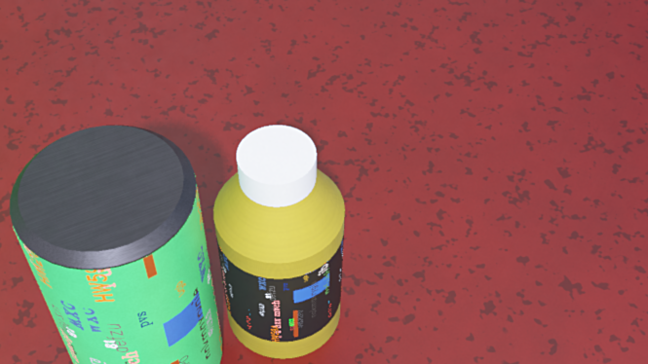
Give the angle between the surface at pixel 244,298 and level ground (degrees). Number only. 90
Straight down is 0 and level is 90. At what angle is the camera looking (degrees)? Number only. 40
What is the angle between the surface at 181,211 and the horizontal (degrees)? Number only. 45
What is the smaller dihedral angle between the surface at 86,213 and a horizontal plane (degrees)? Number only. 0
